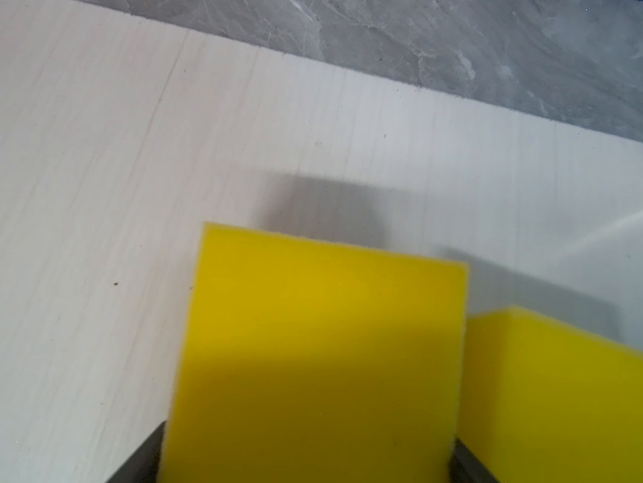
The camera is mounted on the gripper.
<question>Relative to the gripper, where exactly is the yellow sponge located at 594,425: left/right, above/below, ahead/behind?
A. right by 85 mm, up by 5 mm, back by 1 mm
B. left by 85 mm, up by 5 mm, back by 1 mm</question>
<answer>A</answer>
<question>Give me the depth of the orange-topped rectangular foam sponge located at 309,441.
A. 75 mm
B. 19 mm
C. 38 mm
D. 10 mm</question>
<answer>A</answer>
